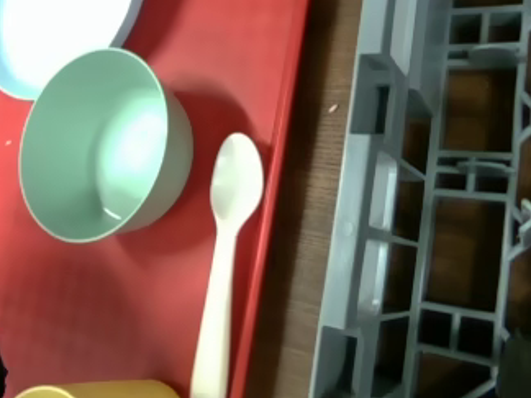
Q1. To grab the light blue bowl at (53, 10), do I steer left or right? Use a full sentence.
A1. To reach the light blue bowl at (53, 10), the hand has to go left.

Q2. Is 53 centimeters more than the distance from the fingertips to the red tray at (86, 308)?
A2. yes

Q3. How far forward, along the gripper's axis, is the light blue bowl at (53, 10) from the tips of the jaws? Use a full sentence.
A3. The fingertips would come level with the light blue bowl at (53, 10) after a forward move of 0.363 meters.

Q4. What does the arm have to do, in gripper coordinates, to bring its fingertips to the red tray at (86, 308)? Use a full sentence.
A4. Using the gripper's own axes, the move from the fingertips to the red tray at (86, 308) is 0.109 meters to the left, 0.166 meters down and 0.210 meters forward.

